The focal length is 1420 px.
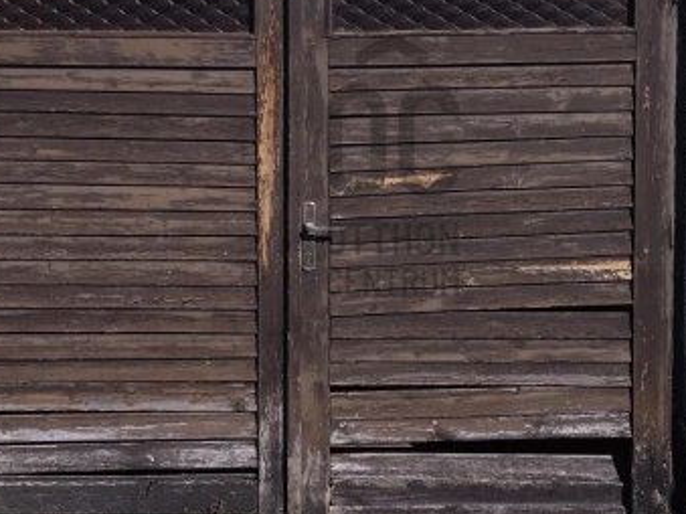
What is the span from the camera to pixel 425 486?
5.22 metres

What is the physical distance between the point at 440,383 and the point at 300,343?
529 millimetres

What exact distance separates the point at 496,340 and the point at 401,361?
1.16 feet

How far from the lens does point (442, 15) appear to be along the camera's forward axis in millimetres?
5034

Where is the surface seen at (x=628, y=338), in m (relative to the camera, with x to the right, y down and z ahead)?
(1.04, 0.30, 5.16)

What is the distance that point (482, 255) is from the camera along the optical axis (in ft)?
16.8

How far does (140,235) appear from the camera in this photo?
5156mm

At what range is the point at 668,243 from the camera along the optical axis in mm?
5098

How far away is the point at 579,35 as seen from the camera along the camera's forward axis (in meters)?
5.00

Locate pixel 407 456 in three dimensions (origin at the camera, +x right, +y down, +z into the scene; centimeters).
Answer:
(24, 73, 523)

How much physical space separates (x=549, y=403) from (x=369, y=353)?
2.24 feet

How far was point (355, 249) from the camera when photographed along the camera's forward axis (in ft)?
16.8

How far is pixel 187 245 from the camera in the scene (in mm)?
5156

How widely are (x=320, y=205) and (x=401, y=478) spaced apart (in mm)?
1040

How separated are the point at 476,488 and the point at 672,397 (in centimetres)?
79

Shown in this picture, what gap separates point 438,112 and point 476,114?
14 cm

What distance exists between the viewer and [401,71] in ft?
16.5

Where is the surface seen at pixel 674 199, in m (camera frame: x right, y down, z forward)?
(1.21, -0.21, 5.11)
